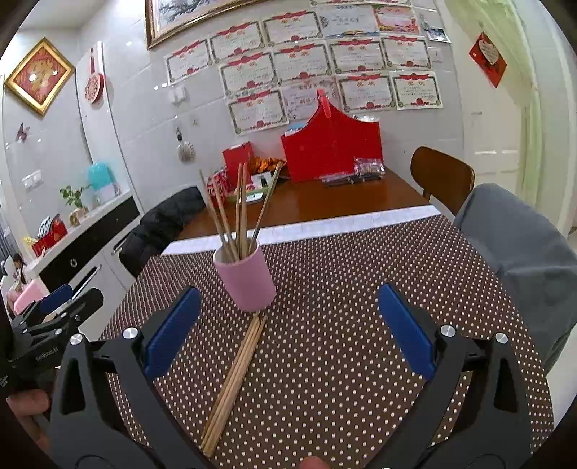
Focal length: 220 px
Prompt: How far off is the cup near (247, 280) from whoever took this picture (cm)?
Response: 33.6

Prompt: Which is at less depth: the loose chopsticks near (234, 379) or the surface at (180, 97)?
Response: loose chopsticks near (234, 379)

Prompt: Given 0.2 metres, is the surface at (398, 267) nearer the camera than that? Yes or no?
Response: no

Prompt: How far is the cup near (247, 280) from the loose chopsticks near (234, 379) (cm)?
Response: 15.7

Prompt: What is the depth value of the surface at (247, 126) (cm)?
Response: 102.5

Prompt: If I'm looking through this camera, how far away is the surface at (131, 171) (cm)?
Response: 118.3

